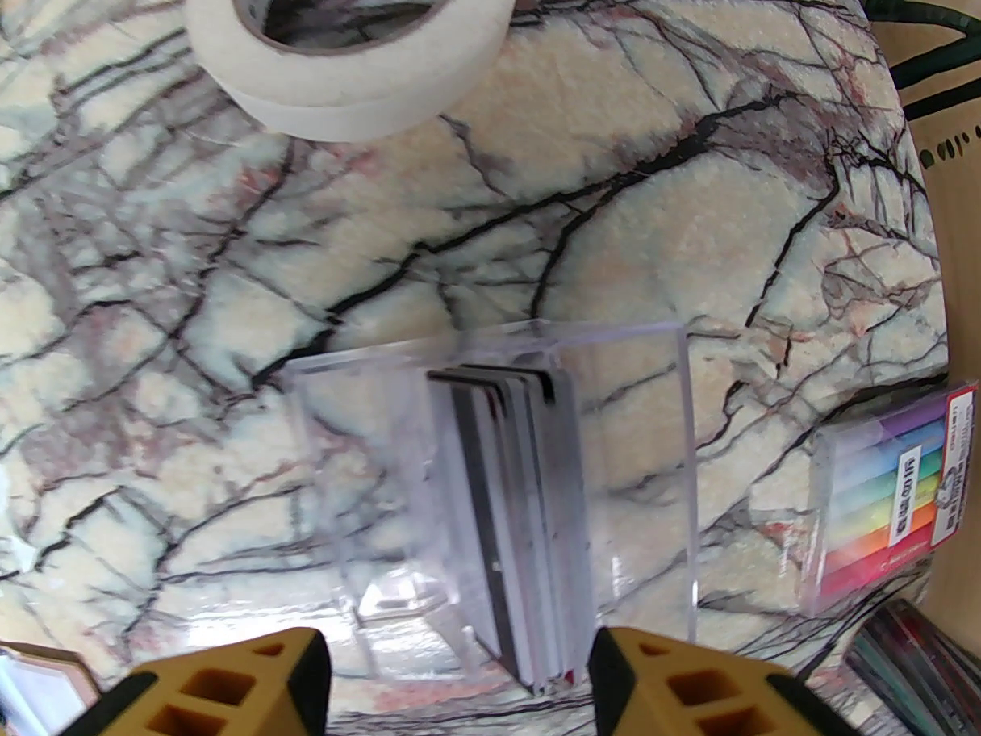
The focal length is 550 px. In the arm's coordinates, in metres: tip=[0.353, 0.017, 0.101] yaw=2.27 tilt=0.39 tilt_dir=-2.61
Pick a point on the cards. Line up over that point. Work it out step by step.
Cards: pixel (516, 508)
Where the gripper would land: (463, 518)
Error right in the image ≈ 0.011 m
Error up in the image ≈ 0.009 m
Image right, in the arm's axes = (cos(yaw), sin(yaw)) = (cos(2.27), sin(2.27)) = (-0.644, 0.765)
Image up, in the arm's axes = (-sin(yaw), cos(yaw)) = (-0.765, -0.644)
Move = error right × image right + error up × image up = 0.011 × (-0.644, 0.765) + 0.009 × (-0.765, -0.644) = (-0.014, 0.003) m
Goal = tip + move = (0.353, 0.017) + (-0.014, 0.003) = (0.339, 0.020) m
Length of the move = √((-0.014)² + 0.003²) = 0.014 m
Lined up already (within 0.02 m)? 0.014 < 0.02, so yes
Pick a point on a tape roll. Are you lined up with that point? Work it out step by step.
Tape roll: pixel (355, 88)
Where the gripper would land: (463, 518)
Error right in the image ≈ -0.030 m
Error up in the image ≈ 0.120 m
Image right, in the arm's axes = (cos(yaw), sin(yaw)) = (cos(2.27), sin(2.27)) = (-0.644, 0.765)
Image up, in the arm's axes = (-sin(yaw), cos(yaw)) = (-0.765, -0.644)
Move = error right × image right + error up × image up = -0.030 × (-0.644, 0.765) + 0.120 × (-0.765, -0.644) = (-0.072, -0.100) m
Goal = tip + move = (0.353, 0.017) + (-0.072, -0.100) = (0.281, -0.083) m
Length of the move = √((-0.072)² + (-0.100)²) = 0.123 m
Lined up (within 0.02 m)? 0.123 ≥ 0.02, so no
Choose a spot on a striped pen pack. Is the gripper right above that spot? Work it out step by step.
Striped pen pack: pixel (888, 492)
Where the gripper would land: (463, 518)
Error right in the image ≈ 0.206 m
Error up in the image ≈ -0.032 m, ignoring height (the point only appears above the landing spot because of the viewpoint)
Image right, in the arm's axes = (cos(yaw), sin(yaw)) = (cos(2.27), sin(2.27)) = (-0.644, 0.765)
Image up, in the arm's axes = (-sin(yaw), cos(yaw)) = (-0.765, -0.644)
Move = error right × image right + error up × image up = 0.206 × (-0.644, 0.765) + (-0.032) × (-0.765, -0.644) = (-0.108, 0.178) m
Goal = tip + move = (0.353, 0.017) + (-0.108, 0.178) = (0.245, 0.195) m
Length of the move = √((-0.108)² + 0.178²) = 0.208 m
Lined up (within 0.02 m)? 0.208 ≥ 0.02, so no
